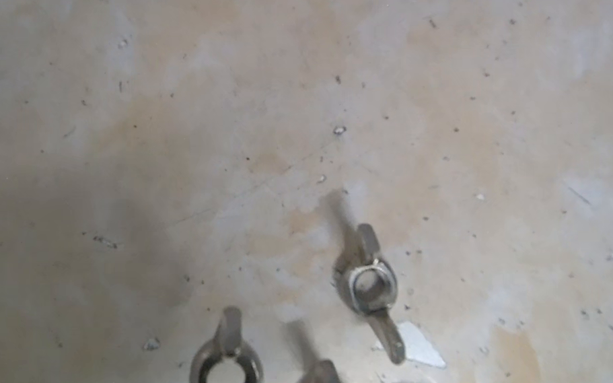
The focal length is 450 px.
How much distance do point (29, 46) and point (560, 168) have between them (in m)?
0.163

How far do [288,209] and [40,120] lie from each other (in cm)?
7.7

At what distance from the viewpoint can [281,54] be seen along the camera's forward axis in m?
0.135

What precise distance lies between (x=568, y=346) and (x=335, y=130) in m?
0.092

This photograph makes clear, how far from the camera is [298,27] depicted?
0.448 feet

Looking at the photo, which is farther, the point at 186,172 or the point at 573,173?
the point at 573,173

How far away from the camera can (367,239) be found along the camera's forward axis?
0.129m

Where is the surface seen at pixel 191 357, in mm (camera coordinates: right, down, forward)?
(-34, 45, 129)

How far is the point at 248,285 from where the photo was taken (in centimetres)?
13.2

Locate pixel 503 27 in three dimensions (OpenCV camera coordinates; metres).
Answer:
(0.059, -0.047, 0.148)

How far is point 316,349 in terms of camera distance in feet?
0.445

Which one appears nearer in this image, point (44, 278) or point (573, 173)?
point (44, 278)

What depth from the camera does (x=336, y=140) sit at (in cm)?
13.8

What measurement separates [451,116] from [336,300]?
0.063m

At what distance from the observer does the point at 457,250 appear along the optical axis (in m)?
0.144

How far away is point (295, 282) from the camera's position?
0.135 metres

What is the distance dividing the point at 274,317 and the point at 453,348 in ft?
0.176

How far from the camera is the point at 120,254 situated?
0.413 feet

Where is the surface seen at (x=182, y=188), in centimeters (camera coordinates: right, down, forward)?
(-3.8, -0.1, 12.9)

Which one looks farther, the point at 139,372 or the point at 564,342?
the point at 564,342
